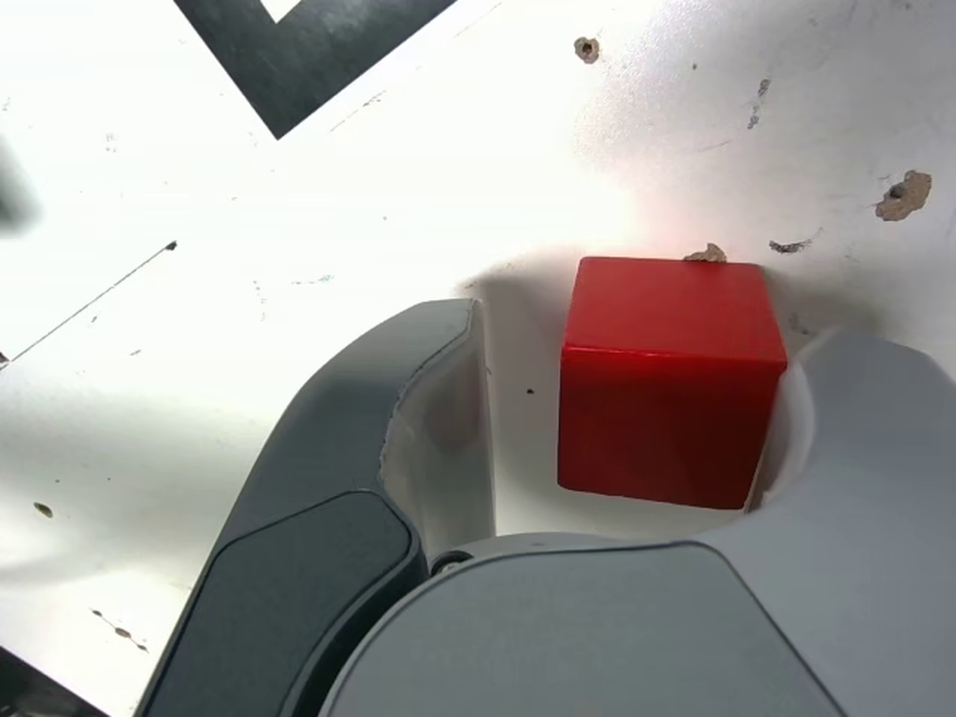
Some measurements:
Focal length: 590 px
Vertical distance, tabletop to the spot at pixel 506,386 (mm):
0
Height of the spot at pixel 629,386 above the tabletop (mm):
41
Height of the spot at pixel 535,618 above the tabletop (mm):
101
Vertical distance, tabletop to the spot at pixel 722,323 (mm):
27
